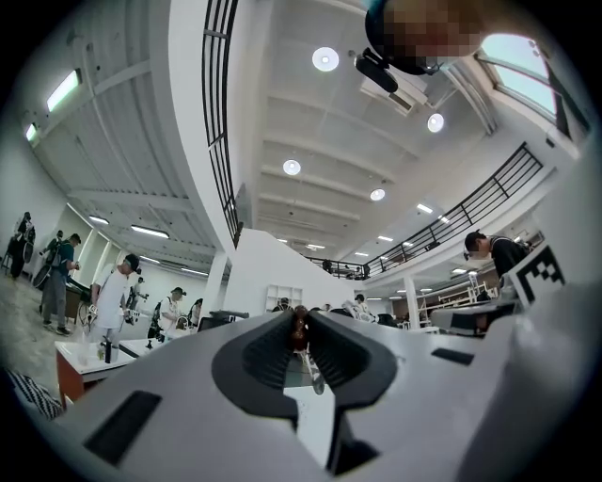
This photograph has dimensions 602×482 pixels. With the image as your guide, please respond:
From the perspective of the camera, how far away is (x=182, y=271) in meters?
5.36

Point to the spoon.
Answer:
(310, 369)

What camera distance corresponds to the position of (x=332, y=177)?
6059mm

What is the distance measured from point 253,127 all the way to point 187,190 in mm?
2985

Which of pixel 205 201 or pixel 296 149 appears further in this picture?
pixel 296 149

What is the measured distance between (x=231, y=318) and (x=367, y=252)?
10070mm

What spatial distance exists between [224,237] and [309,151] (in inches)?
176.36

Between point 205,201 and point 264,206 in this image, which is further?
point 264,206

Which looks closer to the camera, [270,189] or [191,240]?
[191,240]

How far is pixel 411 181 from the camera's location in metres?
4.93

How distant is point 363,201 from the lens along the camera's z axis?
280.54 inches

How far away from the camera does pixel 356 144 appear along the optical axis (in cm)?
451.5

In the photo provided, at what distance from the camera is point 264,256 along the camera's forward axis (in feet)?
14.66

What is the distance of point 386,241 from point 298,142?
7944 mm

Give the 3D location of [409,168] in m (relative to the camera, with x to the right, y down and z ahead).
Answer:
(4.777, -3.115, 4.904)

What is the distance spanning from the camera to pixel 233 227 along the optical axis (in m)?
4.37

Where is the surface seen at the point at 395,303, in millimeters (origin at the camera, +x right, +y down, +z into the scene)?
(7323, 4843, 9177)

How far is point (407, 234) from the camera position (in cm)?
790.5
